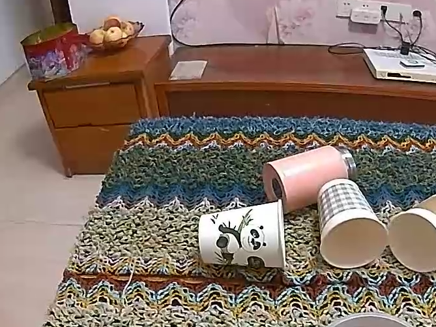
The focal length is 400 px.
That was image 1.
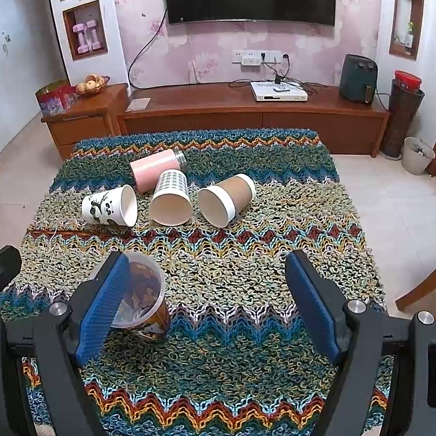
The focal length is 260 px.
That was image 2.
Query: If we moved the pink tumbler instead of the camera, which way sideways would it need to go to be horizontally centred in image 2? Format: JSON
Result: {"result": "right"}
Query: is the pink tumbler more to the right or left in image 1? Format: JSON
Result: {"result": "right"}
